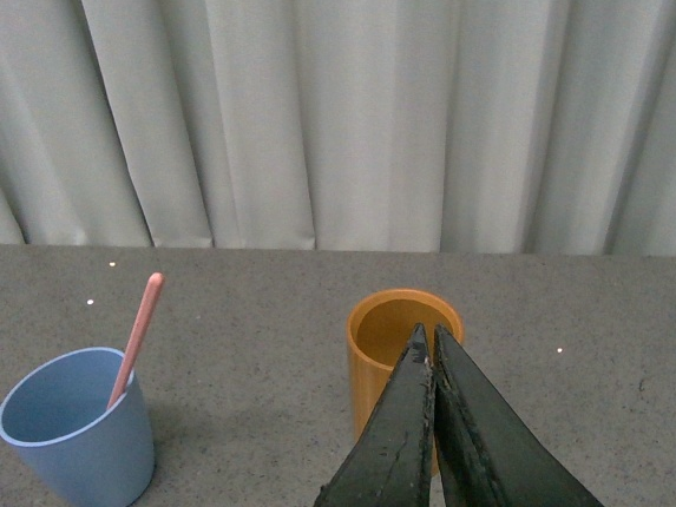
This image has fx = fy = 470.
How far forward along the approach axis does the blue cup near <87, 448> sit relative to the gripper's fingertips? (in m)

0.109 meters.

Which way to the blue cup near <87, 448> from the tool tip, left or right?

Left.

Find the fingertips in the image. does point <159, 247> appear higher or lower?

Higher.

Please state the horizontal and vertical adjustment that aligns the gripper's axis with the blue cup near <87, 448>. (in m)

Left 0.192 meters, then down 0.198 meters.

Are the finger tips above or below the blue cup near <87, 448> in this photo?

Above.

